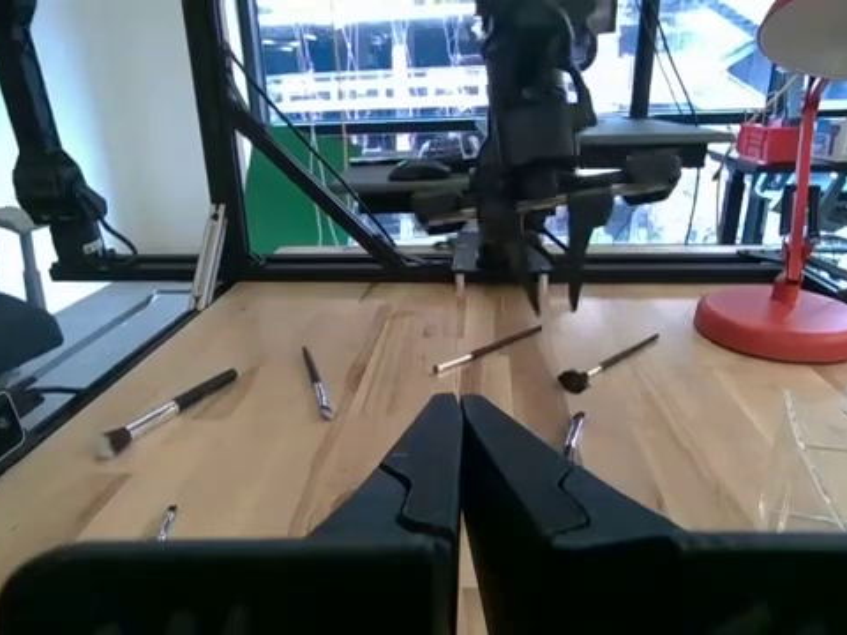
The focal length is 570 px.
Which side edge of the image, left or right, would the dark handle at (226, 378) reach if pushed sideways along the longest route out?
Right.
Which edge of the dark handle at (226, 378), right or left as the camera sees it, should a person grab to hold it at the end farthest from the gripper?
Left.
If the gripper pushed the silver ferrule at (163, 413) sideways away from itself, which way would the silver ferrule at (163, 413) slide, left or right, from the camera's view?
Left.
